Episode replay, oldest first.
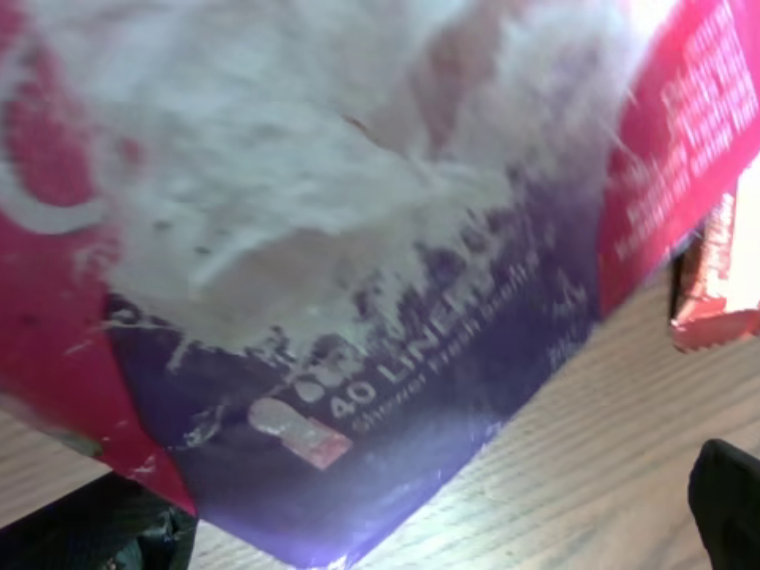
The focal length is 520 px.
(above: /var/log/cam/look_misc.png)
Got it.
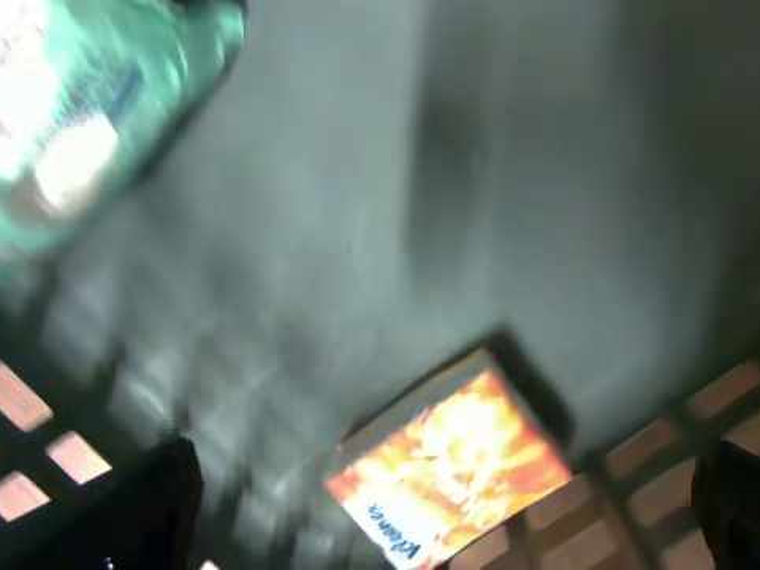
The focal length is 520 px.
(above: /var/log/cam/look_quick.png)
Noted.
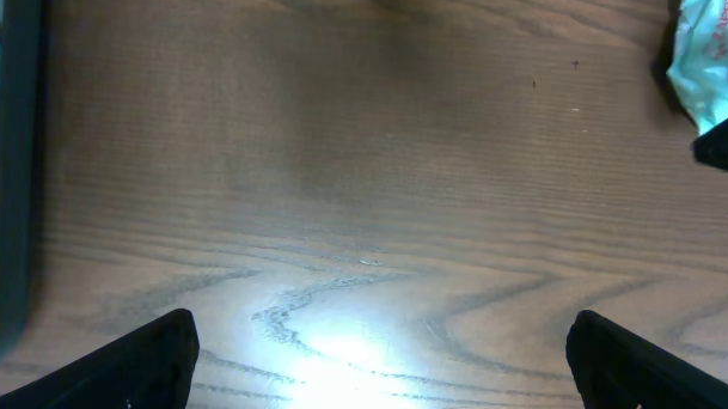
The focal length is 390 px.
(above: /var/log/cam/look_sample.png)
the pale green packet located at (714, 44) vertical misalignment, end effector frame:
up by 1.8 in
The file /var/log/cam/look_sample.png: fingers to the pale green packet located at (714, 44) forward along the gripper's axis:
9.1 in
